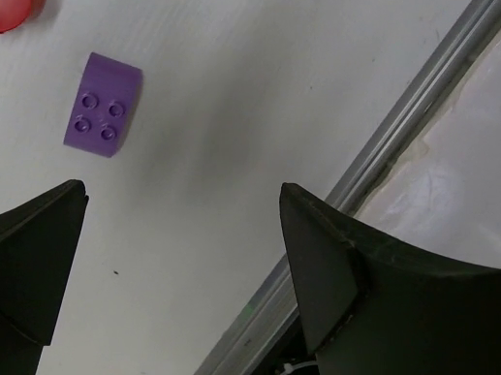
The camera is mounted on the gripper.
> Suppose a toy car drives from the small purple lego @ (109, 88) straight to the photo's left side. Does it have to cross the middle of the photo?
no
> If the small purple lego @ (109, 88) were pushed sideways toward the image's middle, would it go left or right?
right
